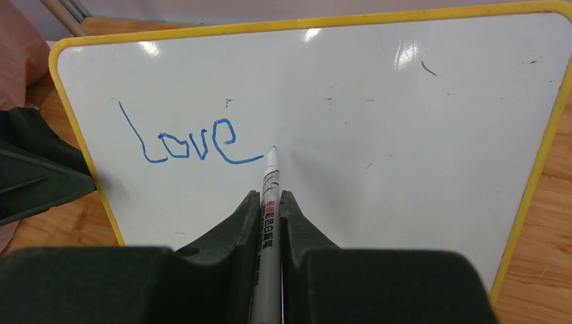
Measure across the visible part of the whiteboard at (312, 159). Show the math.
Physical size: about 33.7 cm
Opposite edges: (91, 169), (538, 149)
Apparent size = sqrt((538 - 91)^2 + (169 - 149)^2) = 447 px
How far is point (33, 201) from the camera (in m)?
0.232
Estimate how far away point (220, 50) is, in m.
0.193
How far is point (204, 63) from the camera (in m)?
0.199
